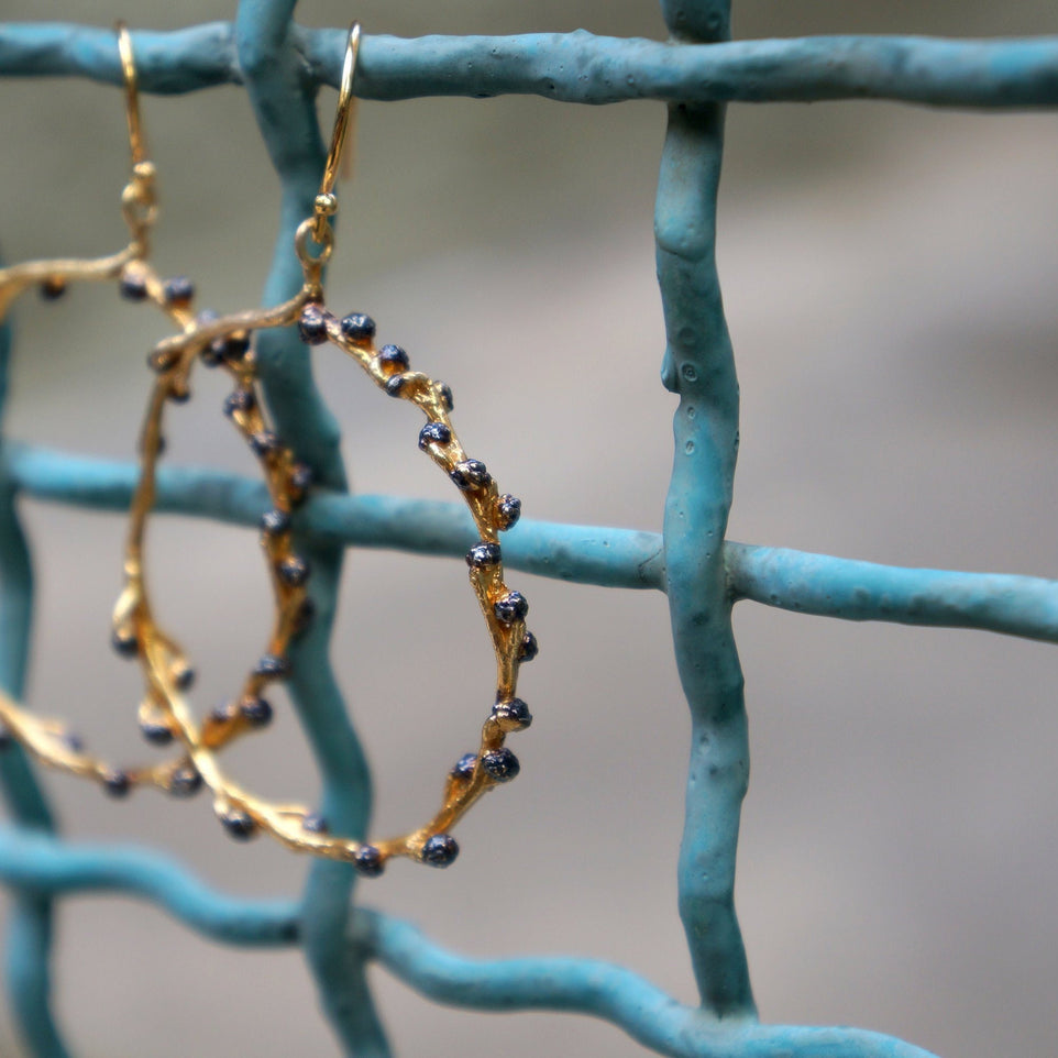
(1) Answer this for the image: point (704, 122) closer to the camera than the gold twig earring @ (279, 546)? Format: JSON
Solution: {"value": true}
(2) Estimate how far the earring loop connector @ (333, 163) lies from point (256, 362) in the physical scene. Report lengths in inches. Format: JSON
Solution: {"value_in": 0.6}
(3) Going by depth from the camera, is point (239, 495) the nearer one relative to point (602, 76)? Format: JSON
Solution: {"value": false}
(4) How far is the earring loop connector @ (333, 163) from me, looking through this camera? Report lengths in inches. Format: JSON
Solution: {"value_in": 6.0}
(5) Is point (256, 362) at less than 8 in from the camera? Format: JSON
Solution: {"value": true}
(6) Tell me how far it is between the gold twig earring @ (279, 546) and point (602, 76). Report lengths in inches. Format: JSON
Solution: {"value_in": 1.8}
